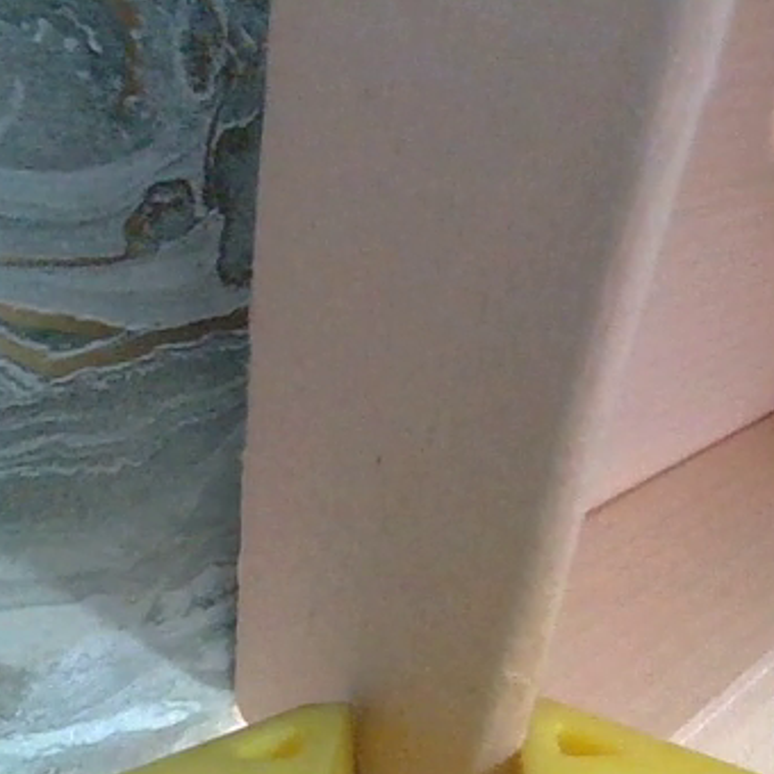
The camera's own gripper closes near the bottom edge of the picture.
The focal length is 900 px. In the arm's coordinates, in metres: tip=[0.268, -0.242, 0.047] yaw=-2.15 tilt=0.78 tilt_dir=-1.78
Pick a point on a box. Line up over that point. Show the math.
Box: at (531, 46)
Going straight down, the gripper lands at: (275, 660)
Offset right in the image ≈ -0.012 m, ignoring height (the point only appears right of the landing spot because of the viewpoint)
Offset up in the image ≈ 0.065 m
Image right, in the arm's axes = (cos(yaw), sin(yaw)) = (cos(-2.15), sin(-2.15)) = (-0.547, -0.837)
Image up, in the arm's axes = (-sin(yaw), cos(yaw)) = (0.837, -0.547)
Move = offset right * image right + offset up * image up = -0.012 * (-0.547, -0.837) + 0.065 * (0.837, -0.547) = (0.061, -0.026) m
Target = tip + move = (0.268, -0.242) + (0.061, -0.026) = (0.329, -0.268) m
Distance to move = sqrt(0.061^2 + (-0.026)^2) = 0.066 m
Lined up to begin with (within 0.02 m)? 0.066 >= 0.02, so no
